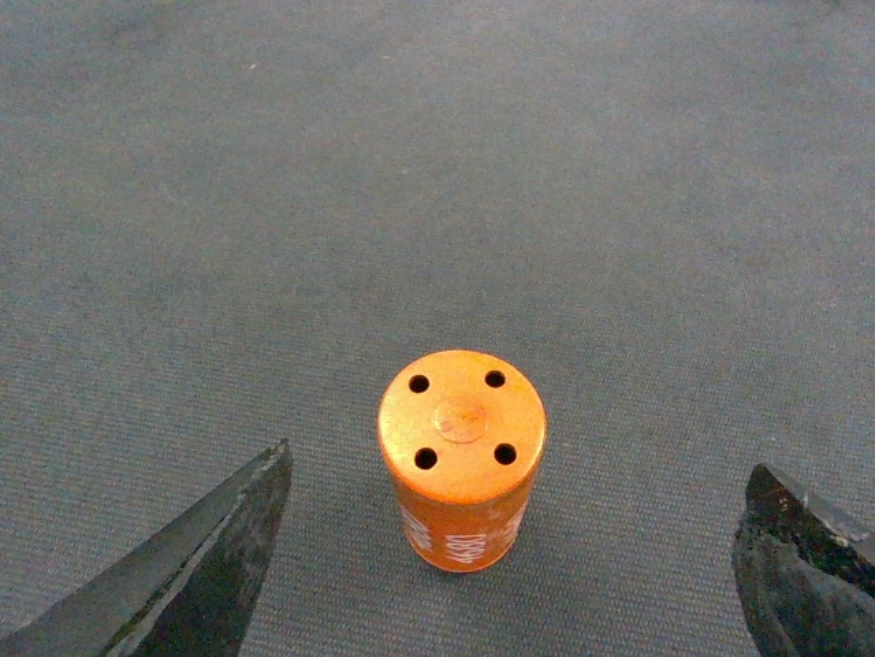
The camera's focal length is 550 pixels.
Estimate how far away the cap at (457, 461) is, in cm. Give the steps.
True size ≈ 4.2 cm
Edge pixels: (391, 480), (545, 436)
Apparent size = √((545 - 391)² + (480 - 436)²) = 160 px
Distance = focal length · true size / apparent size = 550 · 4.2 / 160 = 14.4 cm
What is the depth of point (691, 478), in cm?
22.1
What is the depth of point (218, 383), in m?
0.249
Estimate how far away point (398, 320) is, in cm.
27.0
